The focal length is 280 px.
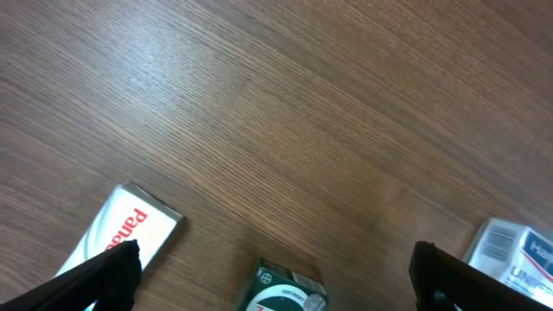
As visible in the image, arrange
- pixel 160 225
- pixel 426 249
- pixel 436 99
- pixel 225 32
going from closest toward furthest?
pixel 426 249 → pixel 160 225 → pixel 225 32 → pixel 436 99

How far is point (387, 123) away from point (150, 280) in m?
0.240

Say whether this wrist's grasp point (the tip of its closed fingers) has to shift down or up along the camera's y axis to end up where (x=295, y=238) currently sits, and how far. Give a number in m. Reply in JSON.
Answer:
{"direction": "down", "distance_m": 0.036}

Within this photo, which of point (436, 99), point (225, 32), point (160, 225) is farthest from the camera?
point (436, 99)

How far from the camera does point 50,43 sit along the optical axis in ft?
0.694

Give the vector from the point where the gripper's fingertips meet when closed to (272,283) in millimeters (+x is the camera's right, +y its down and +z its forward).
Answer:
(-3, 63, 116)

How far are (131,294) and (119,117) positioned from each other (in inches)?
6.60

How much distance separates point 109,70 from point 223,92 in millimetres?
89

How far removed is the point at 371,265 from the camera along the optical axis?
9.84 inches

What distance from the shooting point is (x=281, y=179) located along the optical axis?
0.237 meters

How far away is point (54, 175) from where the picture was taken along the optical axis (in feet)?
0.703

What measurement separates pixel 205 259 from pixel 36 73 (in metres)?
0.194

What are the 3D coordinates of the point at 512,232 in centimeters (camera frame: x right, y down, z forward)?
(19.9, 6.5, 23.4)

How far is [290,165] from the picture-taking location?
0.238 m

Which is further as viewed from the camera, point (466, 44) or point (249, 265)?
point (466, 44)

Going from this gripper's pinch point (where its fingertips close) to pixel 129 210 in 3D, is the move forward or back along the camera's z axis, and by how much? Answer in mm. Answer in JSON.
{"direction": "forward", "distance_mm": 101}

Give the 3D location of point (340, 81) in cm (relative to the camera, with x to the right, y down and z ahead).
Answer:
(5.5, -6.4, 24.2)

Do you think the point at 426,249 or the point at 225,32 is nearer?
the point at 426,249

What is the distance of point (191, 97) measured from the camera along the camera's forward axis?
22.6 centimetres

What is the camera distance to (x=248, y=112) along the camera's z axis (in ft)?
0.762

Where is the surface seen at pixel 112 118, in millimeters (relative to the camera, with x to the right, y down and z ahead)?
(-129, -29, 219)

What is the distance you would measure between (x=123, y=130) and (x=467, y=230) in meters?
0.315

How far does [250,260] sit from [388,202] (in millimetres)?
131

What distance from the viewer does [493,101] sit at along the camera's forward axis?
10.27 inches

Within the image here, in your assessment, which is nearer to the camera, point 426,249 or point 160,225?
point 426,249

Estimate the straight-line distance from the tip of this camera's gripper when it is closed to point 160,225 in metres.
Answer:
0.135

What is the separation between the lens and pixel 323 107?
24.0 centimetres
